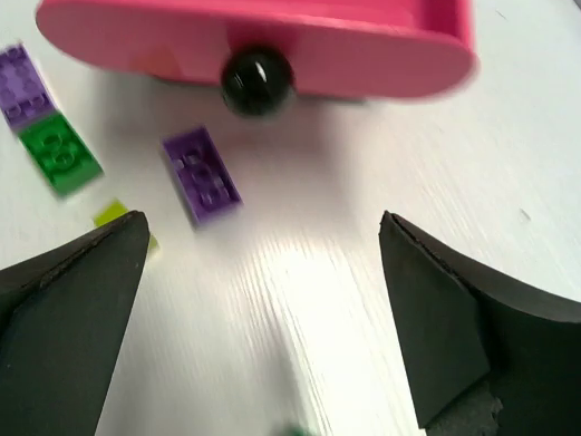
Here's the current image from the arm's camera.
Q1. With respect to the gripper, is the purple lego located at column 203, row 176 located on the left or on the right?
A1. Left

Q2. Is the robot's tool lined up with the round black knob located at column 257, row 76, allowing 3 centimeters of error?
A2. Yes

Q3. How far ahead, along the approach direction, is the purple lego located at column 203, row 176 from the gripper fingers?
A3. 9.9 centimeters

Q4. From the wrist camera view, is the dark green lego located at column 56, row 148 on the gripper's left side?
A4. Yes

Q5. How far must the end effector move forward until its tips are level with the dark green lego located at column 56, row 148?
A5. 11.1 centimeters

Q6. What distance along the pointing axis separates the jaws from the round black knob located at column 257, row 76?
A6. 5.9 centimeters

